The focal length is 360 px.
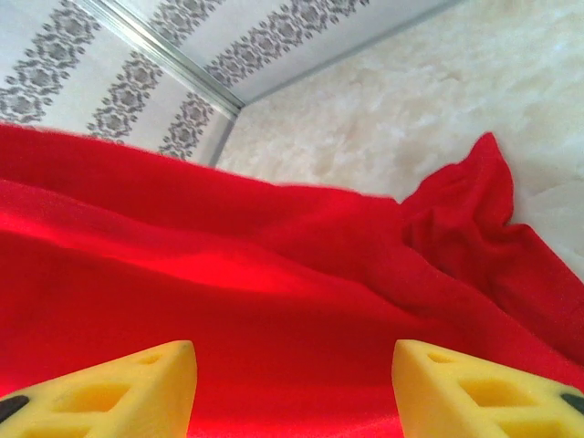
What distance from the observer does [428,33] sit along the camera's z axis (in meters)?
0.435

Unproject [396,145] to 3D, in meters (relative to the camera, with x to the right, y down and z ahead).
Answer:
(0.113, -0.084, 0.388)

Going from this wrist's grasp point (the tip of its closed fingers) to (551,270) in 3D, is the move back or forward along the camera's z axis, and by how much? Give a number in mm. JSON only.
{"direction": "forward", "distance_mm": 132}

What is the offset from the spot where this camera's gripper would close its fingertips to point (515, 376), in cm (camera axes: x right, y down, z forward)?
(4.3, -0.5, -2.3)

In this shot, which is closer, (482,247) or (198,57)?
(482,247)

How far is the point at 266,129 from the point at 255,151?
46mm

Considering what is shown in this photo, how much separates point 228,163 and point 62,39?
1.214 feet

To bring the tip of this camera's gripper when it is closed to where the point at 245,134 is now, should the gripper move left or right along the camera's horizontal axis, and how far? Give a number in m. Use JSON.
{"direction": "left", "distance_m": 0.095}

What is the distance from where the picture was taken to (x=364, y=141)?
432 millimetres

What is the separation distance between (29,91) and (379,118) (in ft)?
1.971

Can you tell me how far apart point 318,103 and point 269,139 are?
0.113 meters

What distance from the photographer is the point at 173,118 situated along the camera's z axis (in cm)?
78.1

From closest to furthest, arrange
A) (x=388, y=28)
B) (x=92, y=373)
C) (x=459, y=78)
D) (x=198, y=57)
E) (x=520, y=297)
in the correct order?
(x=92, y=373) → (x=520, y=297) → (x=459, y=78) → (x=388, y=28) → (x=198, y=57)

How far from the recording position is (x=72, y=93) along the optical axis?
25.96 inches

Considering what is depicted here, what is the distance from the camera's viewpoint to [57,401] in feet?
0.205

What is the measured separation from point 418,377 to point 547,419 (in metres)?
0.024

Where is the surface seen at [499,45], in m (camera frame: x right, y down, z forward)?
(0.202, -0.173, 0.346)

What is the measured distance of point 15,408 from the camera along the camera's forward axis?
60 mm

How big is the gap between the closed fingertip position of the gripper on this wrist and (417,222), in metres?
0.223

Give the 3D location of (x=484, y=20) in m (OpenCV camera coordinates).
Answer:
(0.203, -0.214, 0.376)

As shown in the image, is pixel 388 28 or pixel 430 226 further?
pixel 388 28

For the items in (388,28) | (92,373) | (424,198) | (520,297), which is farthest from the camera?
(388,28)

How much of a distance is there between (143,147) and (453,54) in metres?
0.601

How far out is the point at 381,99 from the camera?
1.456 feet

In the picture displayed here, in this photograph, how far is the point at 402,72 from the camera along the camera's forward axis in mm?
438

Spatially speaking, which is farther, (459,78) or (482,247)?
(459,78)

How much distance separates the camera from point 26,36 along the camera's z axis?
0.614 m
